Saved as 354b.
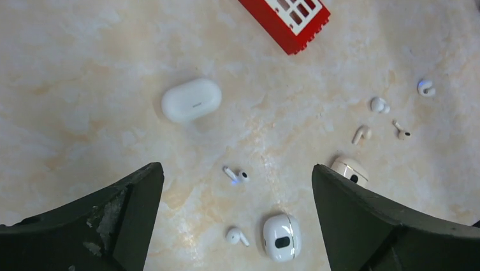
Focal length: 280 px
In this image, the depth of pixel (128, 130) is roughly 0.288 m.
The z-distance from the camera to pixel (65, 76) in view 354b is 0.271 m.
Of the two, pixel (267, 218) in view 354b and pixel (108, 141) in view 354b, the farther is pixel (267, 218) in view 354b.
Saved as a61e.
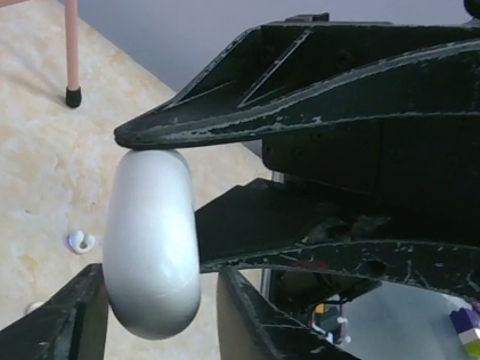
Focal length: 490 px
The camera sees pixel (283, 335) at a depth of 0.098 m.
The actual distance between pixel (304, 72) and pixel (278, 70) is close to 0.013 m.
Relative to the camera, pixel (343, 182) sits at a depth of 0.194 m.
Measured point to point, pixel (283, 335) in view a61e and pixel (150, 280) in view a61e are 0.033 m apart.
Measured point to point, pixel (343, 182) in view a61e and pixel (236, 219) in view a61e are 0.044 m apart.
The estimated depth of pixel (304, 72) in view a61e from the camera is 0.180 m.
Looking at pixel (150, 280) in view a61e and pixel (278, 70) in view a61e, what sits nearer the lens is pixel (150, 280) in view a61e.
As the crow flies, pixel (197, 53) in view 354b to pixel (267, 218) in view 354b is 0.214 m.
